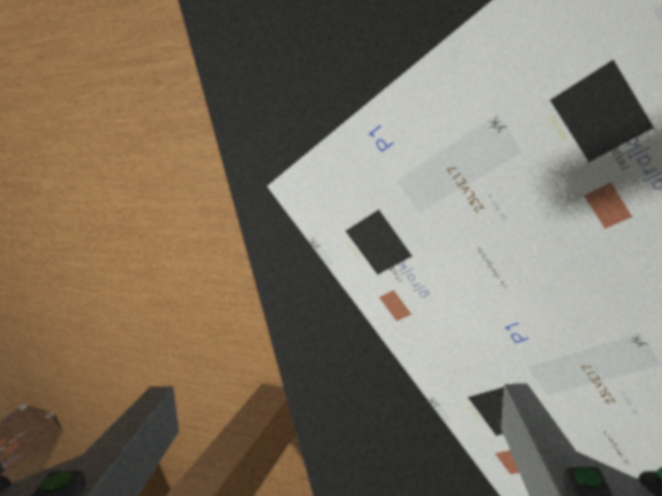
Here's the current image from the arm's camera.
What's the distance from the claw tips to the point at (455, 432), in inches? 4 inches
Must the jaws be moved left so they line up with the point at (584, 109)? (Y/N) N
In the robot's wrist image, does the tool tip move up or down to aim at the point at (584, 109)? up
